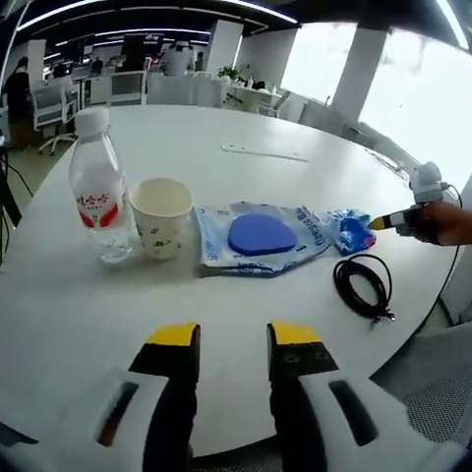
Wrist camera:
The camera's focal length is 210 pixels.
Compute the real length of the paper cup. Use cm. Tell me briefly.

Roughly 9.8 centimeters at its longest.

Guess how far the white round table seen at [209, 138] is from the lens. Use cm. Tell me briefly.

The white round table sits about 58.0 centimeters away.

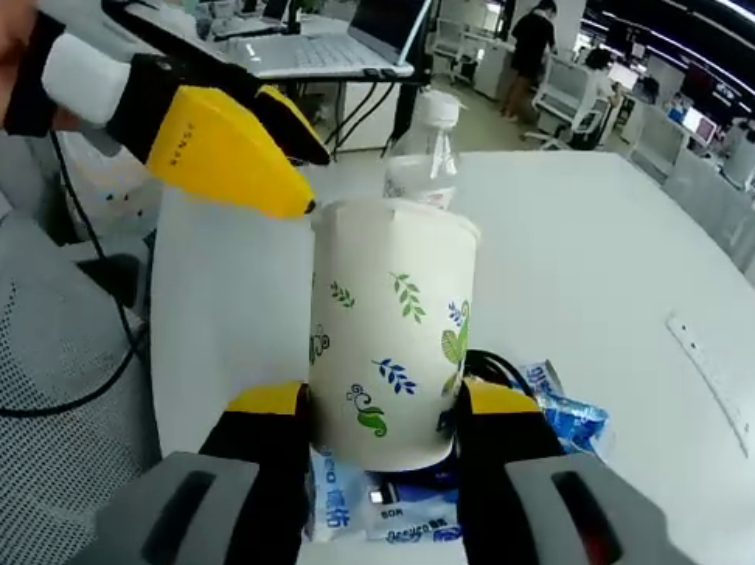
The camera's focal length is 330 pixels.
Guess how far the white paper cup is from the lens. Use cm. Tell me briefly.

The white paper cup sits about 8.6 centimeters away.

